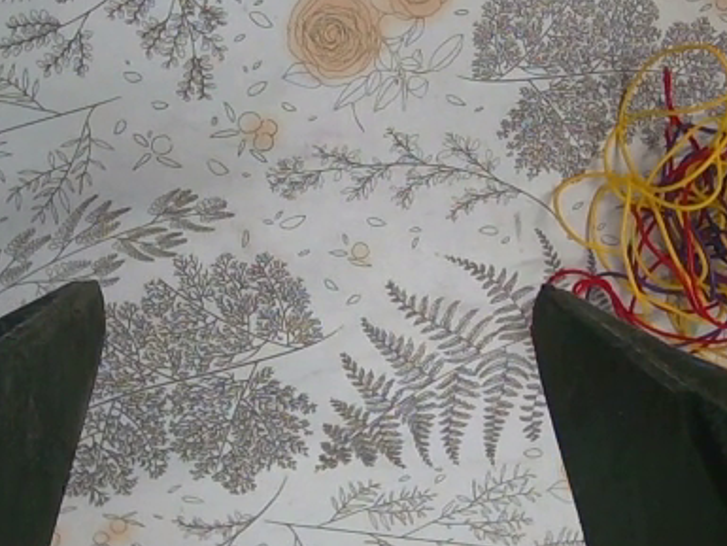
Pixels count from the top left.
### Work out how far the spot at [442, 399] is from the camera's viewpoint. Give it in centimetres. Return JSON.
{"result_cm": 34.3}

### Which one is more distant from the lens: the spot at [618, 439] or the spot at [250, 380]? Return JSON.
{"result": "spot at [250, 380]"}

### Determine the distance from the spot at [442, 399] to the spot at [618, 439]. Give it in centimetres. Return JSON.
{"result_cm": 23.3}

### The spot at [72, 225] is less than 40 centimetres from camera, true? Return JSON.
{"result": true}

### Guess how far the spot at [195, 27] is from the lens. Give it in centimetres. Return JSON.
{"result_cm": 28.8}

